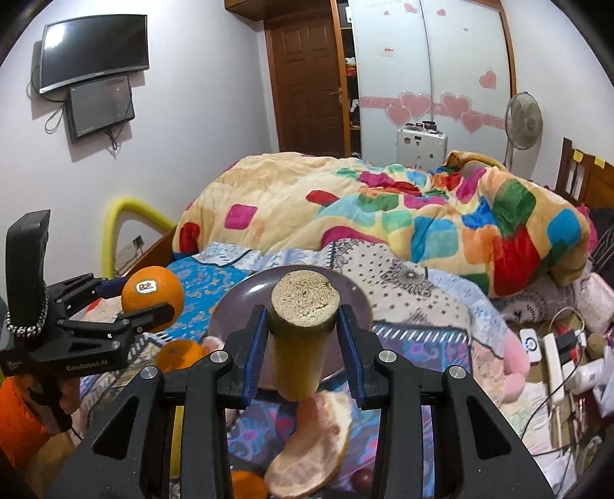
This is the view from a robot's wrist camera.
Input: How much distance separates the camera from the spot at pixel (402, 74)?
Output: 135.2cm.
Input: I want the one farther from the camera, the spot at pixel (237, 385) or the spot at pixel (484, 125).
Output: The spot at pixel (484, 125).
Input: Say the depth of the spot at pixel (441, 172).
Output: 89.5cm.
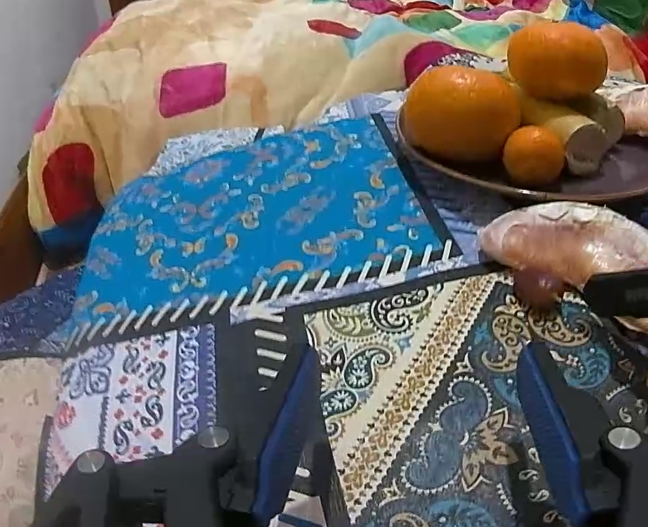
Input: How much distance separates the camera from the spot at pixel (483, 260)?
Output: 19.5cm.
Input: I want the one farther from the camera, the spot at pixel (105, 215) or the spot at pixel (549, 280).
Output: The spot at pixel (105, 215).
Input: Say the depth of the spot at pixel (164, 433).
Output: 15.4cm.
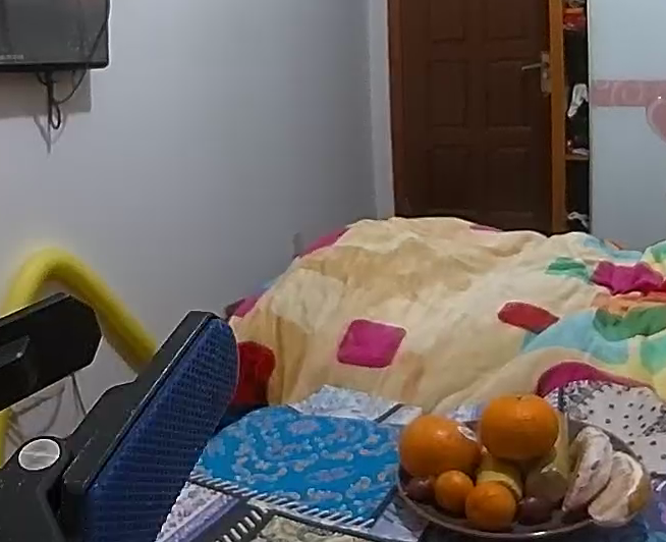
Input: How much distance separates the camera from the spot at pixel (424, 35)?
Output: 289.8cm.
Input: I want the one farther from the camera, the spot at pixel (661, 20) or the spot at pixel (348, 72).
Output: The spot at pixel (348, 72).
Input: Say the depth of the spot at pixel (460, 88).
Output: 288.1cm.
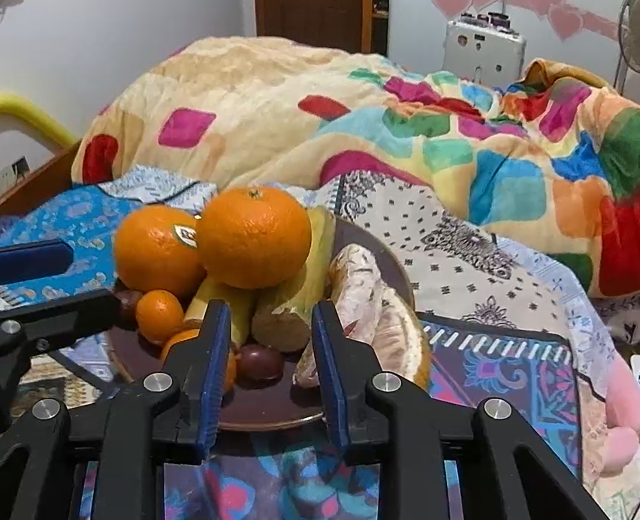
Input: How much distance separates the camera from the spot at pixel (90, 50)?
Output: 113.7cm.
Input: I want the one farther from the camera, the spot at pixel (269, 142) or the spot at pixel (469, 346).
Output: The spot at pixel (269, 142).
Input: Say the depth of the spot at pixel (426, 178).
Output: 46.3cm.
